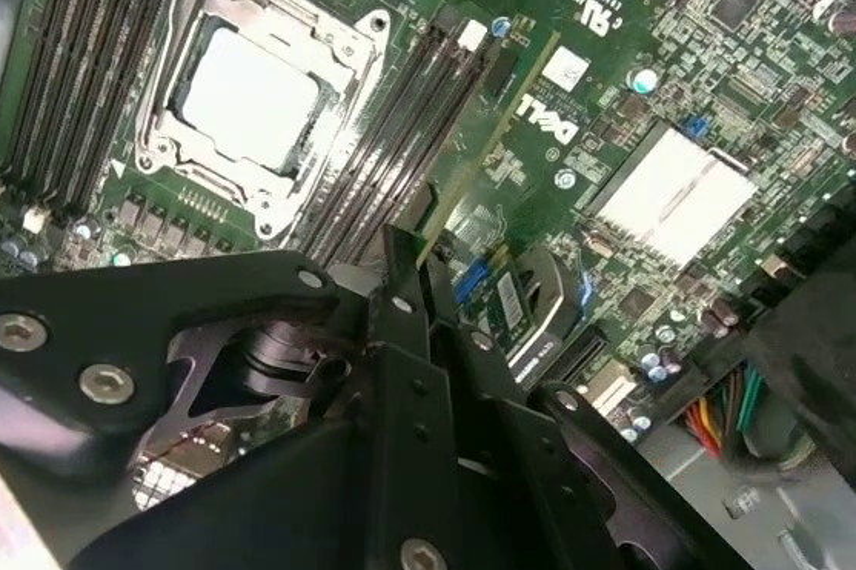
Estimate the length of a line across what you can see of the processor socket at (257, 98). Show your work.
Real span ≈ 7.5 cm
Edges: (157, 56), (341, 133)
Span in pixels = √((341 - 157)² + (133 - 56)²) = 199 px
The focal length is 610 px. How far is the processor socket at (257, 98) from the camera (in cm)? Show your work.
Depth = focal length · real span / span in pixels = 610 · 7.5 / 199 = 23.0 cm
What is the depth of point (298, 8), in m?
0.214
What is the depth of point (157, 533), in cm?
6.1
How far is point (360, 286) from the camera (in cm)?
13.3
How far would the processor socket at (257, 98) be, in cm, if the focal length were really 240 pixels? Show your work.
Depth = focal length · real span / span in pixels = 240 · 7.5 / 199 = 9.0 cm
